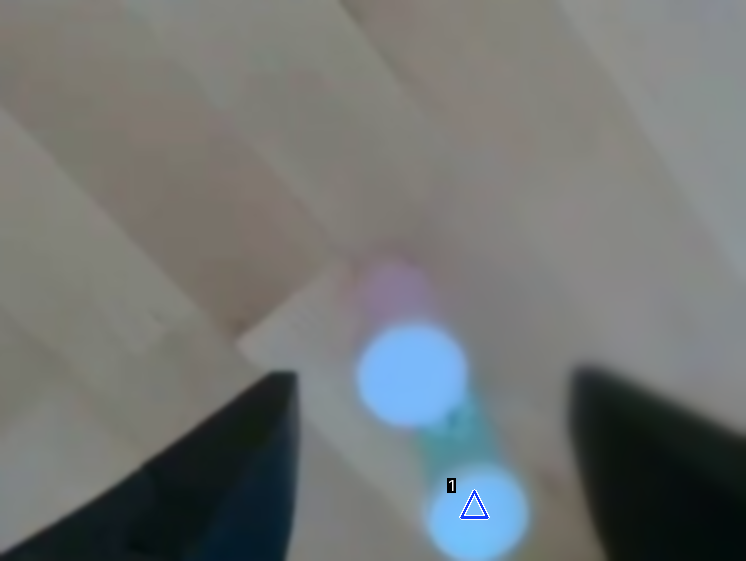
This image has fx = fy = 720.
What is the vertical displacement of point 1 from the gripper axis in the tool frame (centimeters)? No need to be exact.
That's 6 cm down, gripper frame.
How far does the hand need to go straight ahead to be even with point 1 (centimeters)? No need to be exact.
6 cm in the pointing direction.
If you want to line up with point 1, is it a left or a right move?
From what I can see, right.
